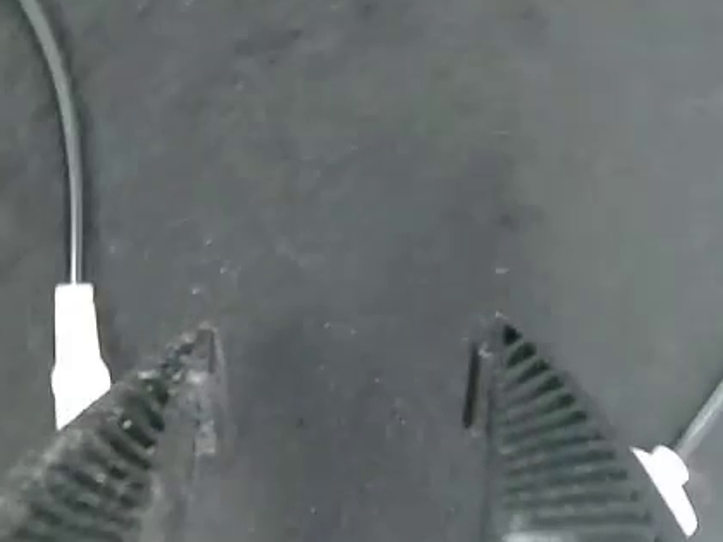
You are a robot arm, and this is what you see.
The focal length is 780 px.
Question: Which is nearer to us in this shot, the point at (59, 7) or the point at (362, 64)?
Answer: the point at (59, 7)

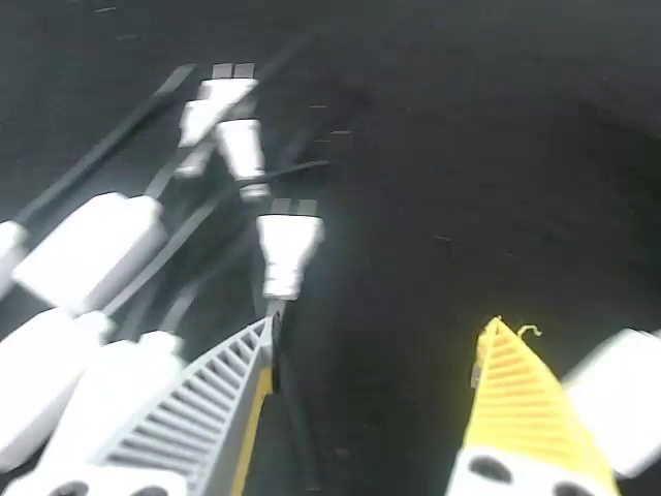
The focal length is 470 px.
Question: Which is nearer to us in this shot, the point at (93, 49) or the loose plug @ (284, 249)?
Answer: the loose plug @ (284, 249)

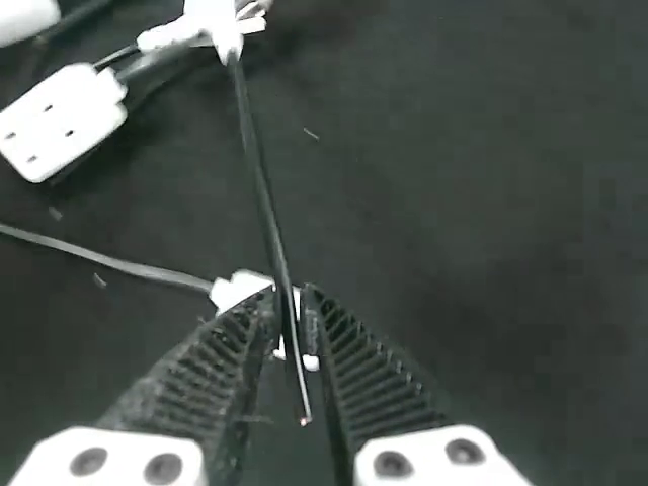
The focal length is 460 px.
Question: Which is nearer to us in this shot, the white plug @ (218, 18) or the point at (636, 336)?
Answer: the white plug @ (218, 18)

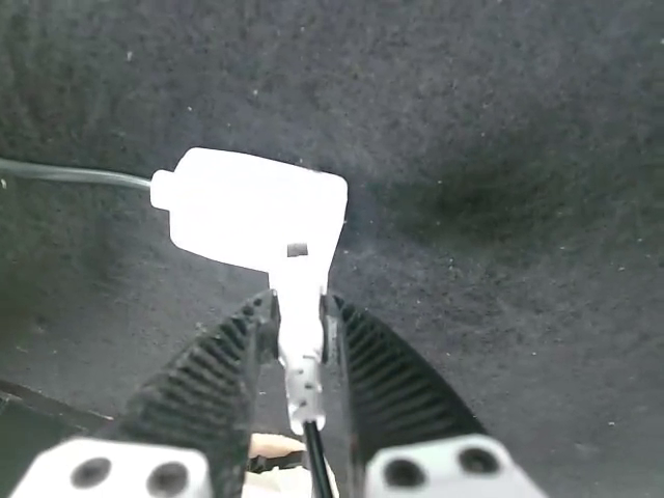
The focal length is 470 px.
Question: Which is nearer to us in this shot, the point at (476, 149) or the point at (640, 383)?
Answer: the point at (476, 149)

